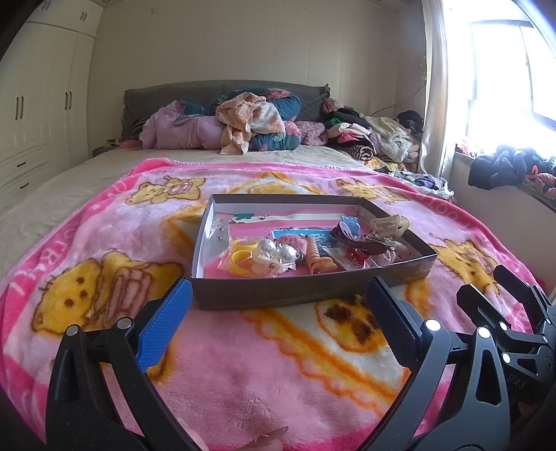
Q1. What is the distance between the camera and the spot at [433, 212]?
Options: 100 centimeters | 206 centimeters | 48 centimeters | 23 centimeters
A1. 48 centimeters

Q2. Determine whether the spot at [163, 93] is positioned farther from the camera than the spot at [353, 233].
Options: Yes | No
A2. Yes

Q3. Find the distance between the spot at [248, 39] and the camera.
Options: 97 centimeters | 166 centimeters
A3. 166 centimeters

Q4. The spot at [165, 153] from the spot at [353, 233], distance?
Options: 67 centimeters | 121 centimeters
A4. 121 centimeters

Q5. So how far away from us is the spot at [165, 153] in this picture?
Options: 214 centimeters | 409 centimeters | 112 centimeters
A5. 112 centimeters

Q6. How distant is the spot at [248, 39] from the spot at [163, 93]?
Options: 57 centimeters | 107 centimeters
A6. 107 centimeters

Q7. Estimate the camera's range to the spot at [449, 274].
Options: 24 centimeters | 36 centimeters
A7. 24 centimeters

